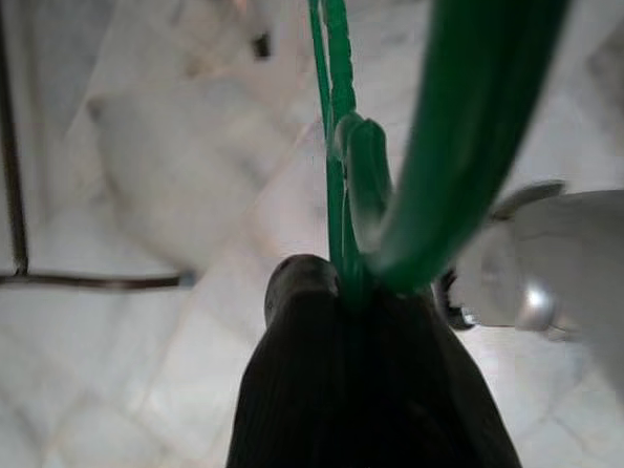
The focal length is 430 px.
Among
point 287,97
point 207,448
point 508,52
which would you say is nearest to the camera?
point 508,52

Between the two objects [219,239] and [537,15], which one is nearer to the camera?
[537,15]

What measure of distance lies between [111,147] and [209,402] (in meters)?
0.485

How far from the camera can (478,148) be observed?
0.264ft

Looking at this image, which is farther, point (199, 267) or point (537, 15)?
point (199, 267)

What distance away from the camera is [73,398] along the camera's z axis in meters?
0.805

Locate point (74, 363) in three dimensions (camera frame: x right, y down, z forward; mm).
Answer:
(-445, 243, 794)

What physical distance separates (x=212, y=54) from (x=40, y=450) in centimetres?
82.1

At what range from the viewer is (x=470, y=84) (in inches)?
3.09

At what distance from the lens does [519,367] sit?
2.114 ft

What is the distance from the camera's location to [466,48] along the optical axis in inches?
3.08

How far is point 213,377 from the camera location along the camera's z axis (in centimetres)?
73.4

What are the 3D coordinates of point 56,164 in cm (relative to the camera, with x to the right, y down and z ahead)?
(-47.3, -12.9, 78.7)

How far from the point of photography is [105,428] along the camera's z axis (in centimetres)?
80.1

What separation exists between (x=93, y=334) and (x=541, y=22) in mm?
857

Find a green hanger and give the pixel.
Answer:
(450, 126)

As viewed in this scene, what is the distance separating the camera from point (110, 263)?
2.502ft

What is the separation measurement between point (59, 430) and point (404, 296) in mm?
970
